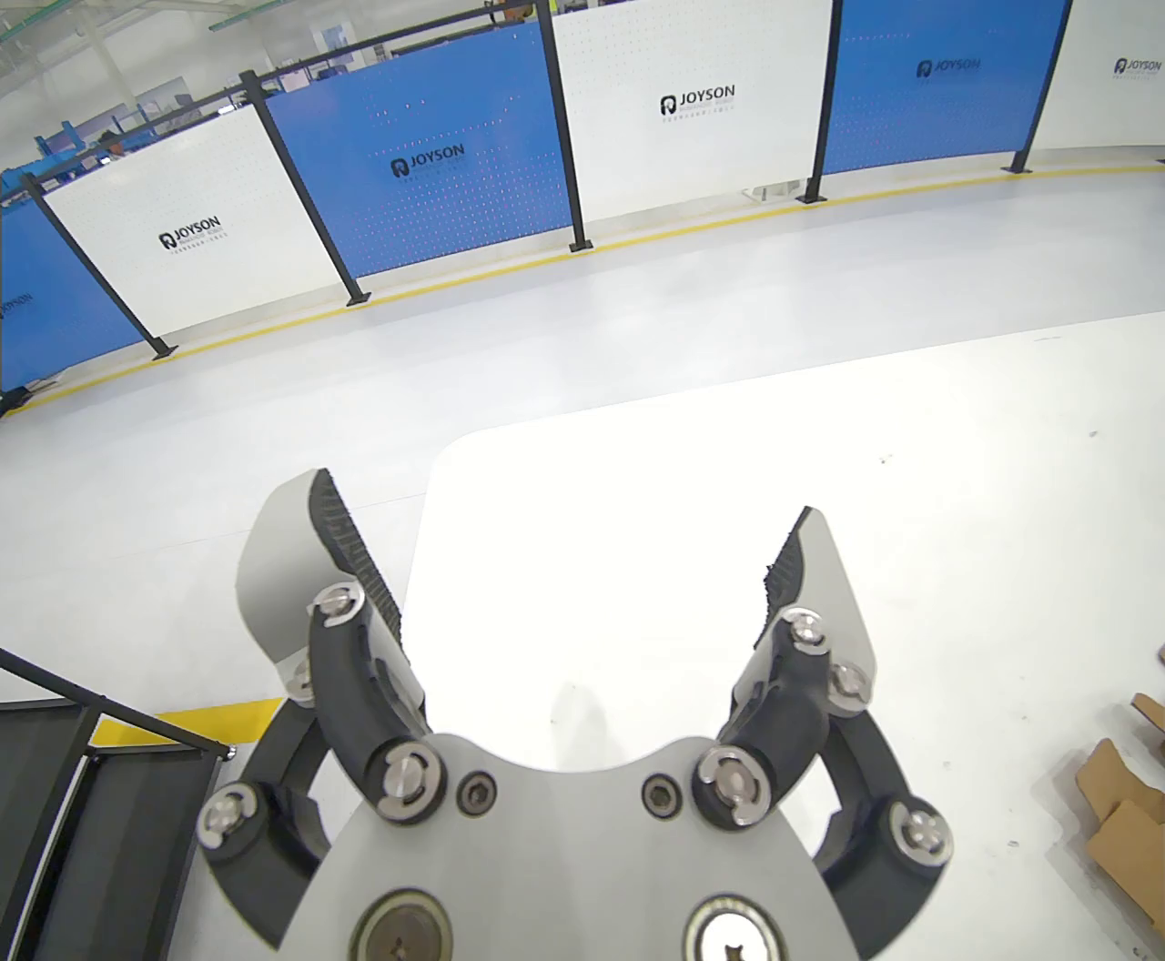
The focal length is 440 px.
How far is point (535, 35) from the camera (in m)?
1.91
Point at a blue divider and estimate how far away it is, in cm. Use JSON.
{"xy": [422, 155], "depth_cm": 220.7}
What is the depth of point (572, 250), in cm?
265.4
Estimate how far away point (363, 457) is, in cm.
164.4
